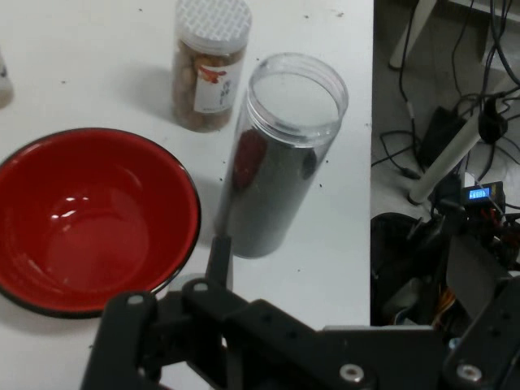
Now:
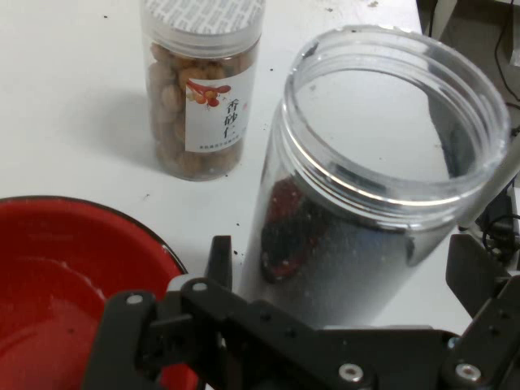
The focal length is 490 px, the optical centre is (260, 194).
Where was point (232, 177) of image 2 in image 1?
[223, 132]
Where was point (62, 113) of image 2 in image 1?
[110, 78]
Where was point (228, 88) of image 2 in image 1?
[225, 72]
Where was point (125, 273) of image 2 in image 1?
[154, 180]
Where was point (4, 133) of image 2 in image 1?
[71, 88]
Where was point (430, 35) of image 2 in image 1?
[408, 32]
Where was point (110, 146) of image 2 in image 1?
[141, 104]
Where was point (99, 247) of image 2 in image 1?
[140, 163]
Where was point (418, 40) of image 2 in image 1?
[314, 63]
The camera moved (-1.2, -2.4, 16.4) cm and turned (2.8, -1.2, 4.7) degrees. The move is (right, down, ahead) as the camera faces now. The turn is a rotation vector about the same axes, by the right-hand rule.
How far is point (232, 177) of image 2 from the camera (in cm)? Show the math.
In image 1: (223, 132)
Lens distortion: small
Without the rotation = (223, 132) rotated by (-2.8, 1.2, -4.7) degrees = (230, 159)
Shift in y = 159 - 177 = -18 px
Pixels from centre = 159 - 194 = -35 px
Depth = (focal length * move down - pixels from centre * move ahead) / shift = (490 * (-2.4) - (-35) * 16.4) / (-18) = (-1176 - (-574)) / (-18) = -602 / (-18) = 33.4 cm
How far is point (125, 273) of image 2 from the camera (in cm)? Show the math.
In image 1: (154, 180)
Lens distortion: small
Without the rotation = (154, 180) rotated by (-2.8, 1.2, -4.7) degrees = (165, 212)
Shift in y = 212 - 273 = -61 px
Pixels from centre = 212 - 194 = 18 px
Depth = (focal length * move down - pixels from centre * move ahead) / shift = (490 * (-2.4) - 18 * 16.4) / (-61) = (-1176 - 295.2) / (-61) = -1471.2 / (-61) = 24.1 cm
